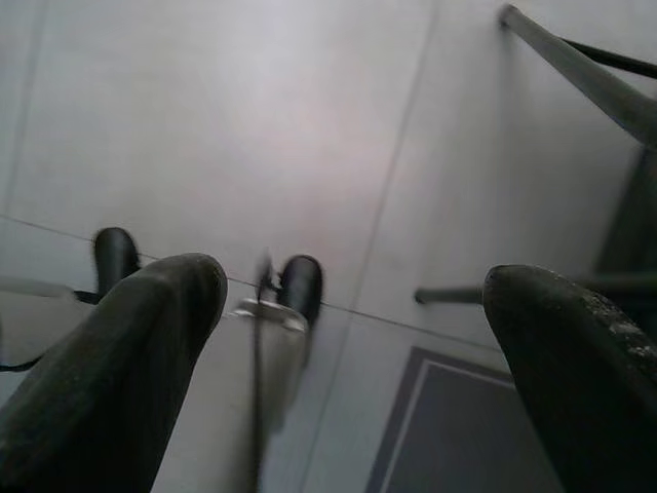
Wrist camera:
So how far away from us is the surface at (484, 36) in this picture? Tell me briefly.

23.8 inches or so.

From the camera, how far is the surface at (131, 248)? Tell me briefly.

I'd say 25.4 inches.

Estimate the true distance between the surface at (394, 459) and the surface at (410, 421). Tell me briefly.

Roughly 2.8 inches in a straight line.

